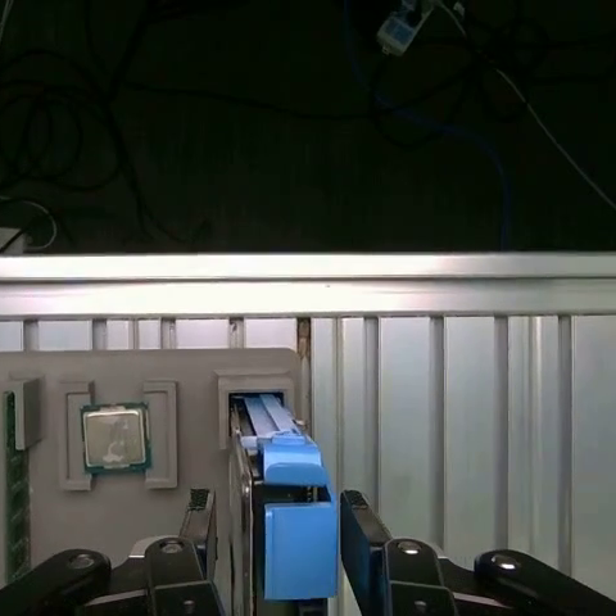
[request] whats closer to the camera the grey fixture plate or the disk
[reply] The disk
[request] How wide is the processor chip, so I know how far to open the claw (millimeters)?
[reply] 35 mm
